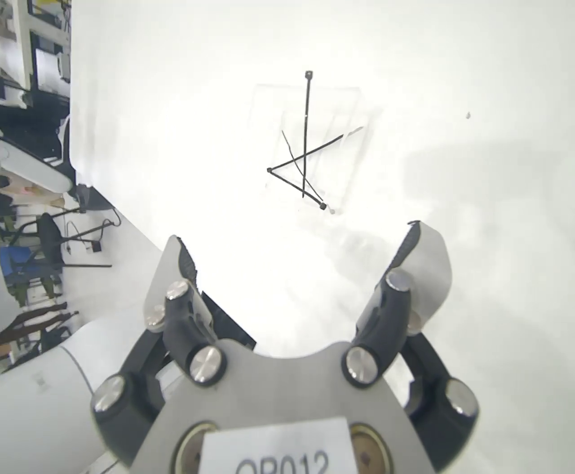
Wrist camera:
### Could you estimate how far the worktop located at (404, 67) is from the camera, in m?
It's about 0.151m away.

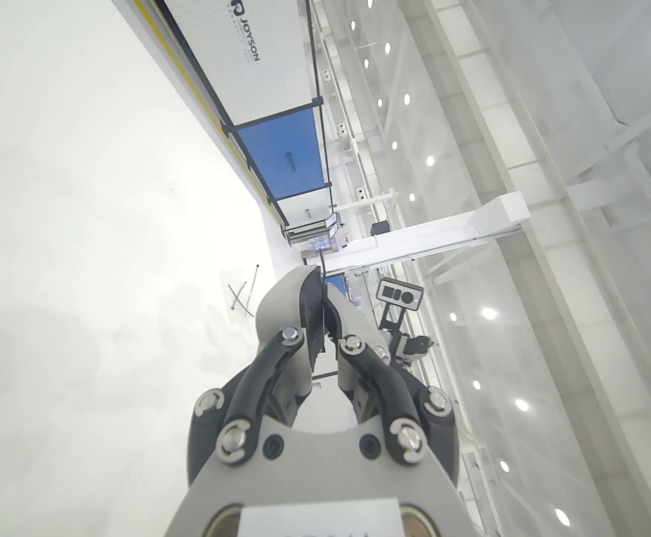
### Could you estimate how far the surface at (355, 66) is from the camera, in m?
It's about 5.082m away.

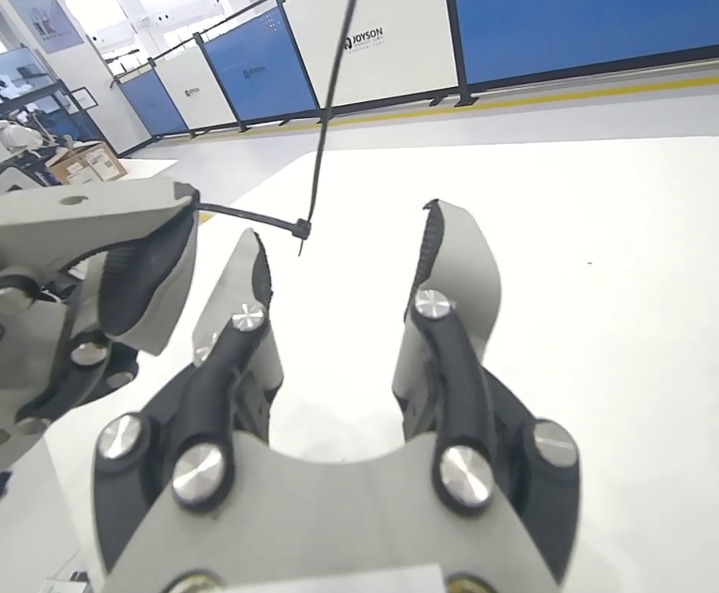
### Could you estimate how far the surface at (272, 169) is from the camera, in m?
It's about 2.470m away.

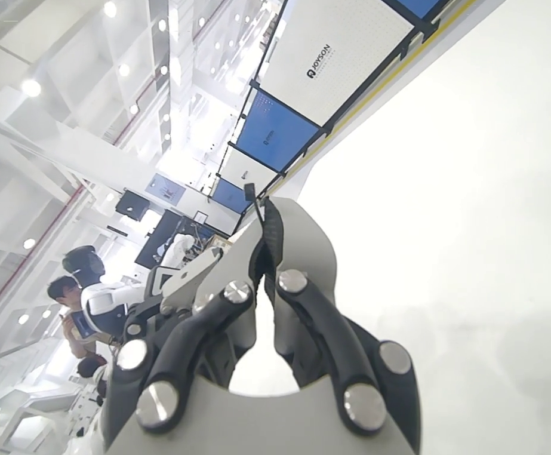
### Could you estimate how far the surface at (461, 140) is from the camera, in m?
It's about 0.275m away.

